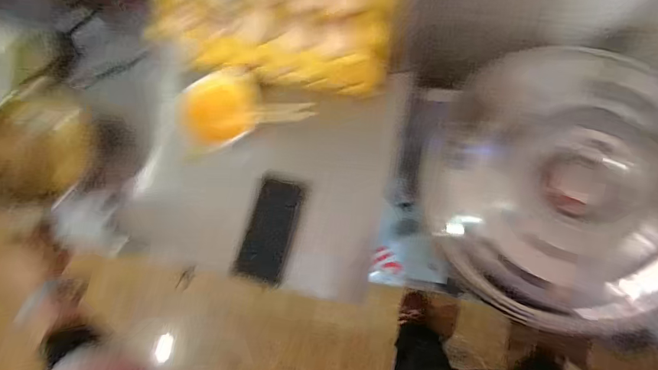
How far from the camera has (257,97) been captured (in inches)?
23.89

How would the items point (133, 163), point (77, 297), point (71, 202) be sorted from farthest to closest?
1. point (133, 163)
2. point (71, 202)
3. point (77, 297)

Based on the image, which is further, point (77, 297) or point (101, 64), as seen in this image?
point (101, 64)

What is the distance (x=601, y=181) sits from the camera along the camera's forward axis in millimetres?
563

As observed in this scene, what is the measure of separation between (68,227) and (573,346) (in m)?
1.283

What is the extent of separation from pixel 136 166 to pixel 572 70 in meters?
0.762

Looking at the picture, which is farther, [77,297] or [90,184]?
[90,184]

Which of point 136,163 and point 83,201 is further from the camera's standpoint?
point 136,163

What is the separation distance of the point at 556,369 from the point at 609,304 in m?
0.563

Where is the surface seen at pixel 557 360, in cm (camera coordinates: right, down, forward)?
(64.9, 49.8, 112.9)

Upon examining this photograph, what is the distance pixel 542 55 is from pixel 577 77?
0.233ft

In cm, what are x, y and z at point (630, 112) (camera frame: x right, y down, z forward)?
(46.8, -11.2, 61.6)

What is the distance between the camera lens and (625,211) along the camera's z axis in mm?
567

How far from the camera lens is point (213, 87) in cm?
58.7

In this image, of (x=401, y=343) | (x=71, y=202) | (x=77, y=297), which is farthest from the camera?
(x=401, y=343)

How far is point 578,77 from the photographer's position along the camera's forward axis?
670 mm

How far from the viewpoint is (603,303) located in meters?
0.685

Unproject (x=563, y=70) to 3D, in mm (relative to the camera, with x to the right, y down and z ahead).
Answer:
(406, -198, 686)

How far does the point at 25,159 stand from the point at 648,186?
3.070ft

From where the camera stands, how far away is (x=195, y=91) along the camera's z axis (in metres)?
0.585

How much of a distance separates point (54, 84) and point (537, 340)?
1.330 metres

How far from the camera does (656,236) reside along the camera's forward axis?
0.561 metres

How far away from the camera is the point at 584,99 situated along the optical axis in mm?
668
